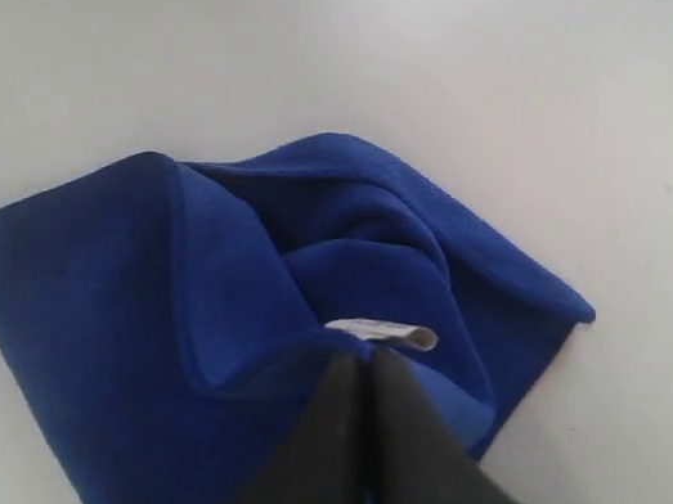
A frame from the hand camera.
1. Seen from the camera, which is farther off, the surface at column 31, row 440 or the surface at column 131, row 120?
surface at column 131, row 120
2. Seen from the camera, which is farther off, the surface at column 465, row 28 or the surface at column 398, row 432?
surface at column 465, row 28
3. what is distance of the surface at column 497, row 212 to the camera
[inches]
12.5
4. What depth would a depth sensor at the camera report for the surface at column 529, row 117, in inches?
13.6
5. Could you estimate how far the surface at column 71, row 84 is from the camera, in inches?
12.3
